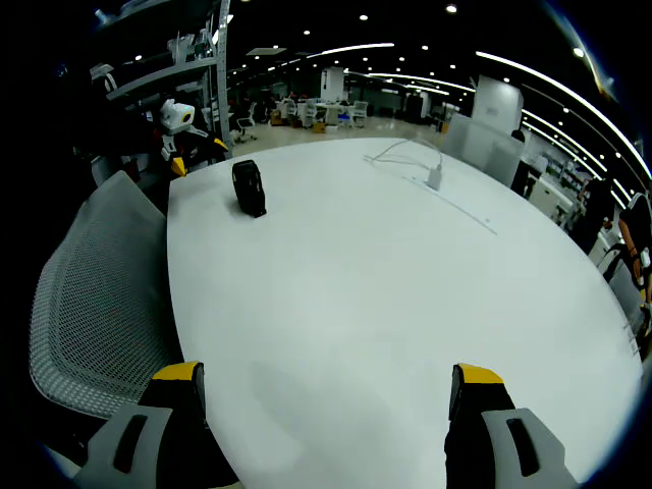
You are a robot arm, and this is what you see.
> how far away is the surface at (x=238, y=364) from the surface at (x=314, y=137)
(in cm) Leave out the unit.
383.0
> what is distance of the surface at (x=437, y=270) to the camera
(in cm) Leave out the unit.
27.7
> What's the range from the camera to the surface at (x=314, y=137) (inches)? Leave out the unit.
129.6
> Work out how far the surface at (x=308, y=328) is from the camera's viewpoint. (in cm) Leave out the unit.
21.2
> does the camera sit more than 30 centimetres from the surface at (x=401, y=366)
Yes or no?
No.
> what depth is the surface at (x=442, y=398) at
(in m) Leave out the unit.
0.155
